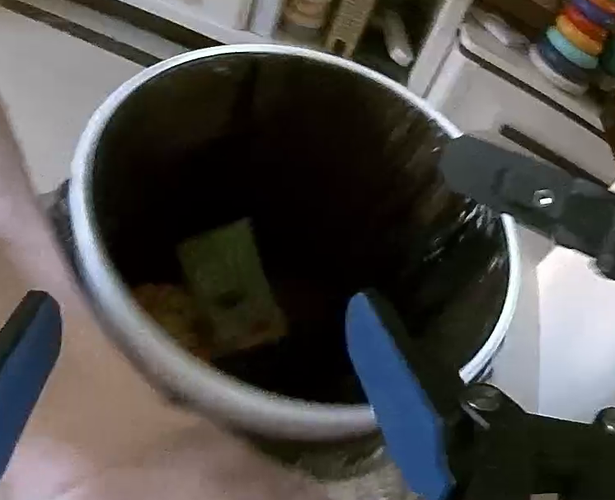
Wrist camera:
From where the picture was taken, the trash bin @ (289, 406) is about 0.152 meters away.
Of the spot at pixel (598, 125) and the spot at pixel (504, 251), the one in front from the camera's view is the spot at pixel (504, 251).
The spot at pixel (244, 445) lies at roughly 0.162 meters from the camera.
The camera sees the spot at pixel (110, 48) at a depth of 0.980 meters.
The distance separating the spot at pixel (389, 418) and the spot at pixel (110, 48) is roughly 1.091 meters.
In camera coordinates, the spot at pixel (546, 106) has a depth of 0.875 meters.
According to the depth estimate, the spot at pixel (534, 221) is 0.147 meters from the camera.
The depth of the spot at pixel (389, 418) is 0.096 meters.
